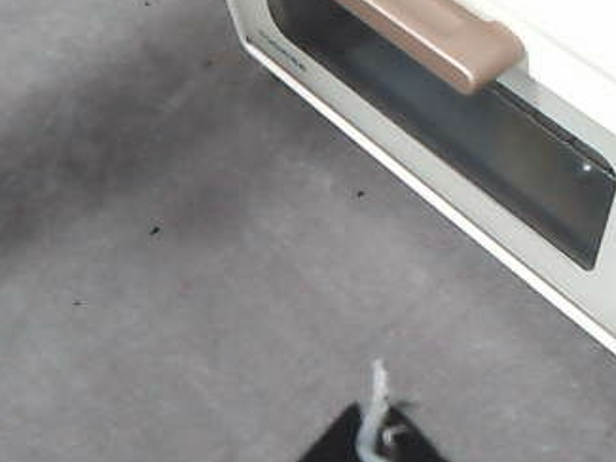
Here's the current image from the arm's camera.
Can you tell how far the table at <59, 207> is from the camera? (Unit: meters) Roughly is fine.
0.52
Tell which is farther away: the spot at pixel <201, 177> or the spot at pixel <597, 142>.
spot at pixel <201, 177>
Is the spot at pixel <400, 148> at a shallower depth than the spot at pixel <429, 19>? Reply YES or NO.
NO
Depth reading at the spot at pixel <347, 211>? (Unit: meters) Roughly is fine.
0.49
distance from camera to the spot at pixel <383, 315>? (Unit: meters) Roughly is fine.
0.45
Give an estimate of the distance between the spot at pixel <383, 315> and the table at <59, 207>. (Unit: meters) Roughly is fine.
0.21
